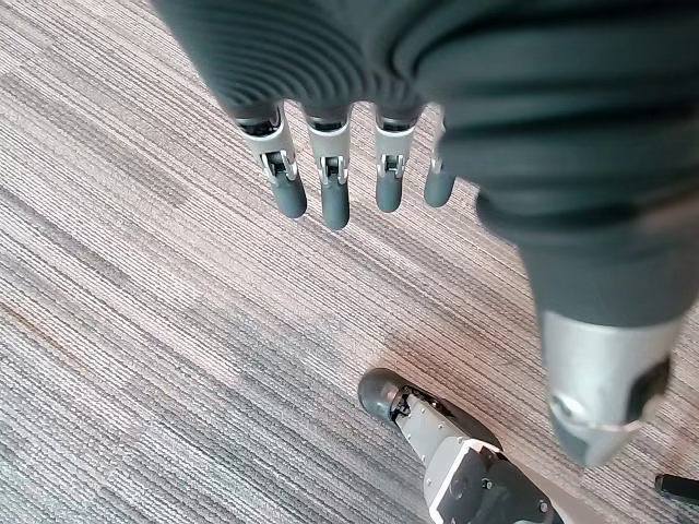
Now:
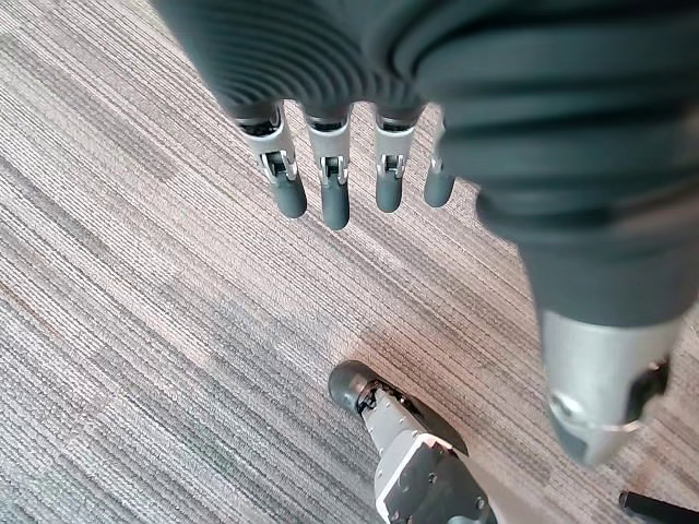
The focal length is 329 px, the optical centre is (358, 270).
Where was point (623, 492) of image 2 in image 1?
[658, 475]
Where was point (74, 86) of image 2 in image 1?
[80, 120]
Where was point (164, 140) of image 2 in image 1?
[173, 166]
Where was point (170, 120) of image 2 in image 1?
[178, 146]
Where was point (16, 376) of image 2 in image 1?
[51, 413]
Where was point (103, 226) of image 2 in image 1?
[122, 256]
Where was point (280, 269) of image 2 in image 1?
[299, 283]
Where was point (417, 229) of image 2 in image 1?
[430, 232]
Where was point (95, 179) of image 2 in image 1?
[110, 211]
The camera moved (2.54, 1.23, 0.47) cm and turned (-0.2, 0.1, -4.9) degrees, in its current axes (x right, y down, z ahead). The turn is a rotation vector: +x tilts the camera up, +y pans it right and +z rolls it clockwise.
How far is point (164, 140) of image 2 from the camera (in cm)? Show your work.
Match in image 1: (173, 166)
Lens distortion: small
Corrected for the turn = (173, 166) rotated by (0.2, -0.1, 4.9) degrees = (182, 149)
Parallax in x = 182 - 164 = 18 px
Pixels from centre = 182 - 358 = -176 px
Depth = (focal length × move right - pixels from centre × move ahead) / parallax = (329 × 2.54 - (-176) × 0.47) / 18 = (835.66 - (-82.72)) / 18 = 918.38 / 18 = 51.0 cm
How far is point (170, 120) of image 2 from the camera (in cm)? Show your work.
Match in image 1: (178, 146)
Lens distortion: small
Corrected for the turn = (178, 146) rotated by (0.2, -0.1, 4.9) degrees = (188, 130)
Parallax in x = 188 - 170 = 18 px
Pixels from centre = 188 - 358 = -170 px
Depth = (focal length × move right - pixels from centre × move ahead) / parallax = (329 × 2.54 - (-170) × 0.47) / 18 = (835.66 - (-79.9)) / 18 = 915.56 / 18 = 50.9 cm
